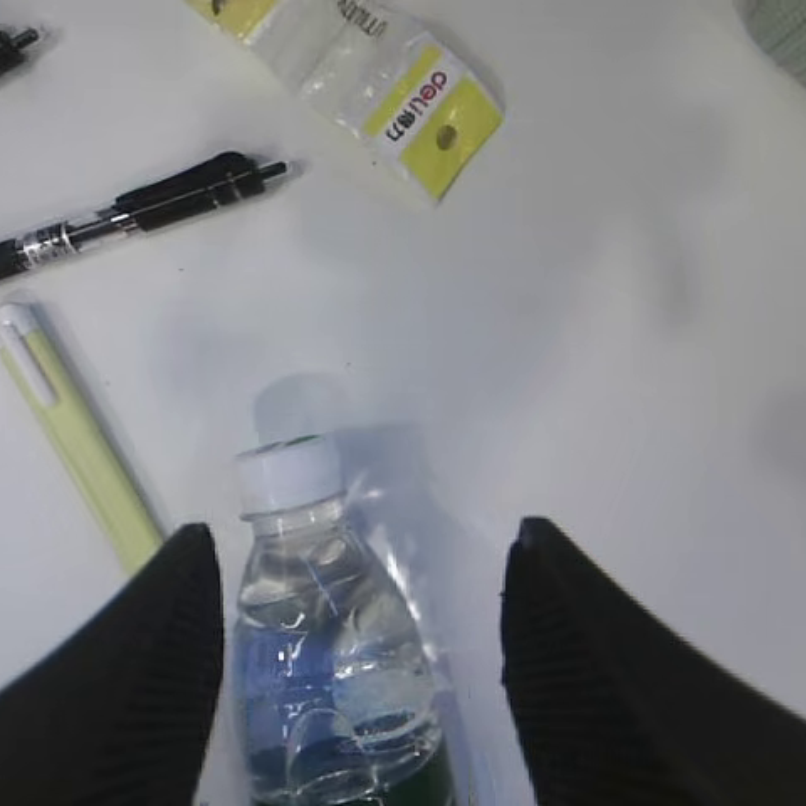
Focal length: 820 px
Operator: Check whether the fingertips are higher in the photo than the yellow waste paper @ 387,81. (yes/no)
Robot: No.
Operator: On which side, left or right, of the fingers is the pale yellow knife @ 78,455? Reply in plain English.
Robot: Aligning the TCP with the pale yellow knife @ 78,455 requires a shift to the left.
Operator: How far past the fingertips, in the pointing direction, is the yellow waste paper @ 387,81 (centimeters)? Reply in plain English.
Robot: The gripper's remaining advance to be level with the yellow waste paper @ 387,81 is 17.0 centimeters.
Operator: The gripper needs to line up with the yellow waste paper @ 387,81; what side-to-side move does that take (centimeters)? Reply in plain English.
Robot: Relative to the jaws, the side-to-side position of the yellow waste paper @ 387,81 is 1.3 centimeters right.
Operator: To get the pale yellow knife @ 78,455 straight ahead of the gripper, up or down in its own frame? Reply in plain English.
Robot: In the end effector's frame, the vertical direction toward the pale yellow knife @ 78,455 is down.
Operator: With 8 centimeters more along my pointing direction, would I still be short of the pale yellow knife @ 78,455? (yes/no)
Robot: Yes.
